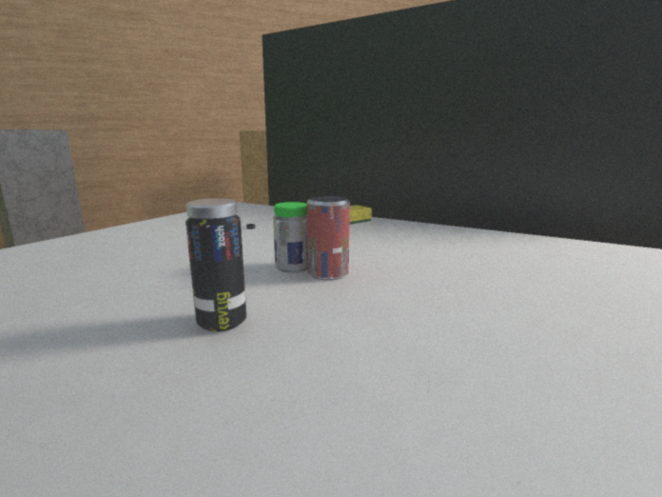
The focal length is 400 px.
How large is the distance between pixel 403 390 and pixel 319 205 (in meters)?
0.310

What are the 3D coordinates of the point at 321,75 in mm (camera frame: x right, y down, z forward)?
(-34, -550, 1270)

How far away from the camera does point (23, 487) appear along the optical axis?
0.244 meters

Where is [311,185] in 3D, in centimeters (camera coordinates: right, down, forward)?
(-7.1, -22.2, 138.5)

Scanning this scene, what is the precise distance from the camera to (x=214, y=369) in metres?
0.376

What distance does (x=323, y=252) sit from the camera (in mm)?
599

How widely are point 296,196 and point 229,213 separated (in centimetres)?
102.1

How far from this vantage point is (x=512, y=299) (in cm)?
55.0

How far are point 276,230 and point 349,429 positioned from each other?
15.14 inches

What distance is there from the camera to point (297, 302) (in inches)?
20.97

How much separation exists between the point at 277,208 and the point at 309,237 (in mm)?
71

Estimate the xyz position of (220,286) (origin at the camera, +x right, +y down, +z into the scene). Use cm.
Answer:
(-12.3, 4.1, 42.9)

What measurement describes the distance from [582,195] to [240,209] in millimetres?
909

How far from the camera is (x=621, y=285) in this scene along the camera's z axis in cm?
60.6

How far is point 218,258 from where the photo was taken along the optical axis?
0.421 metres

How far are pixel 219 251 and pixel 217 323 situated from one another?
84mm

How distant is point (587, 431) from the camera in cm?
30.6

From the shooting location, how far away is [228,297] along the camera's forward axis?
0.437 m
